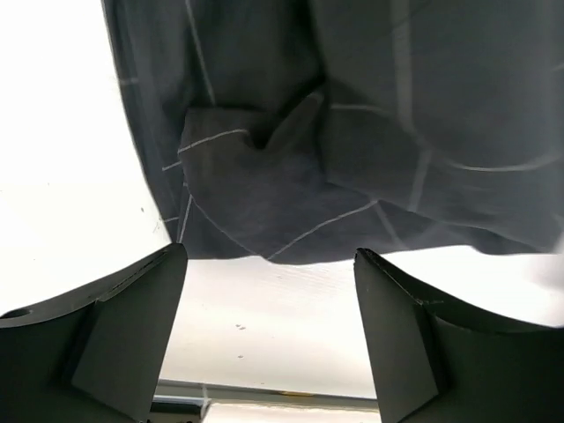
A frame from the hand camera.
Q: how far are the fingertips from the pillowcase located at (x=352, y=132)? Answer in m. Close to 0.068 m.
